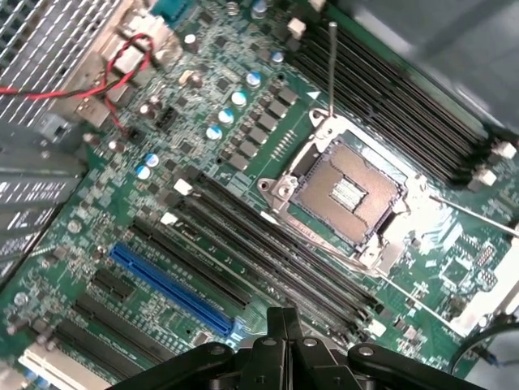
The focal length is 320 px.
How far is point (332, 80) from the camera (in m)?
0.167
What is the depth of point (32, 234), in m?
0.195
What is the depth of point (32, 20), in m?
0.121
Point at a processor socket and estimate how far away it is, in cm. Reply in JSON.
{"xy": [350, 195], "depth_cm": 20.8}
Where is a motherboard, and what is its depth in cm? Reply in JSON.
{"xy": [231, 201], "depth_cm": 20.1}
